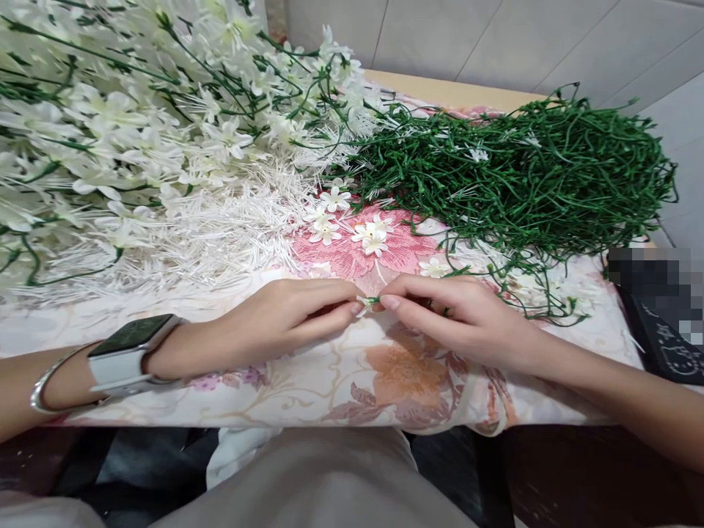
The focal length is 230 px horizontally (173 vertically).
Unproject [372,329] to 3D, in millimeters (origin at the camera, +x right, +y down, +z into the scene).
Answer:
(17, 74, 199)

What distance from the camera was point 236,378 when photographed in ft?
0.55

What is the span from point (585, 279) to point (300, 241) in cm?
30.5

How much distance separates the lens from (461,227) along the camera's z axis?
248 millimetres

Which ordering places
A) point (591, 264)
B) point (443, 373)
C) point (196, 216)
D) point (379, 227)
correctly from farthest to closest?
1. point (591, 264)
2. point (379, 227)
3. point (443, 373)
4. point (196, 216)

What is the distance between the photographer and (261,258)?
0.670ft

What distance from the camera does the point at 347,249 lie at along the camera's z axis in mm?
227

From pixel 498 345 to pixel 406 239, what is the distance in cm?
14.7

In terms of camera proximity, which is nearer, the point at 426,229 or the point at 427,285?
the point at 427,285

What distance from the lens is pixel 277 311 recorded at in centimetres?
13.7

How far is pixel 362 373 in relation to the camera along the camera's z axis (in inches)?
7.17

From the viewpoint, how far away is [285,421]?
164 millimetres

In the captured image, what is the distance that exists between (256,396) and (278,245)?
0.517 ft

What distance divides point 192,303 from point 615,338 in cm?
39.9

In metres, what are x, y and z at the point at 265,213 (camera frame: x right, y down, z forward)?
(-0.077, -0.060, 0.201)

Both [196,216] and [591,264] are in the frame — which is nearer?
[196,216]

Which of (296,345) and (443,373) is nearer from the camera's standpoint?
(296,345)

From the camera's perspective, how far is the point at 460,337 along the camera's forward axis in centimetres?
13.6

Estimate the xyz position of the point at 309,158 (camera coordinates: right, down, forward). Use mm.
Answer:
(-39, -128, 210)

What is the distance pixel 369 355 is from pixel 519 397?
0.13 m

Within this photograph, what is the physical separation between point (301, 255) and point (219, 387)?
0.15 metres

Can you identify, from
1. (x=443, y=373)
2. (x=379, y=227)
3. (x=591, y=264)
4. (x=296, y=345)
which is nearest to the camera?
(x=296, y=345)

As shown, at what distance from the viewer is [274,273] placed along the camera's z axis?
0.674 feet
